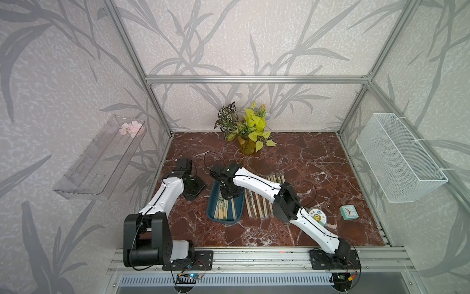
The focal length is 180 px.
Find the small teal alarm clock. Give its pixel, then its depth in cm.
(348, 212), 86.1 cm
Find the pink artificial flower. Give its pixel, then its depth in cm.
(135, 129), 77.0 cm
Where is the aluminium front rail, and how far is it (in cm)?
(292, 261), 76.1 cm
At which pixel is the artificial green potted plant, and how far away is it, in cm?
(249, 130), 92.9 cm
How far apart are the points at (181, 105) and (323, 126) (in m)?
0.950
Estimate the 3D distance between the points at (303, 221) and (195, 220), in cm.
50.3
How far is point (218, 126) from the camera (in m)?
1.015
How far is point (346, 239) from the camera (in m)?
0.808
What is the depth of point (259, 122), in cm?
91.1
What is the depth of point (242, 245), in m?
0.788
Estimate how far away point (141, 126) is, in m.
0.756
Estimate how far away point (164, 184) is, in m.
0.572
